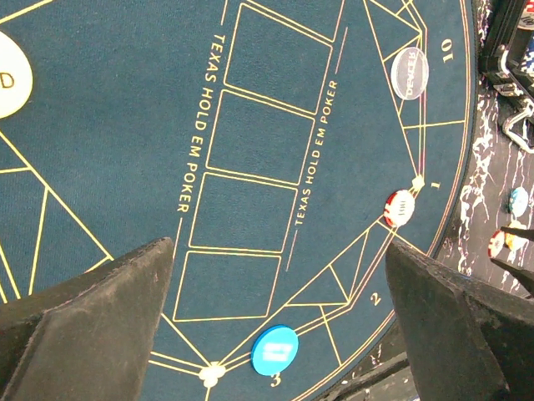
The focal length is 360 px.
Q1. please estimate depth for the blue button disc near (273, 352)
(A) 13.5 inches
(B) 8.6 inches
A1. A

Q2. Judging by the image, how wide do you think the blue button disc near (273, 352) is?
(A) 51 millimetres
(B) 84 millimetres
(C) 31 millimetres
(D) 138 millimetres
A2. A

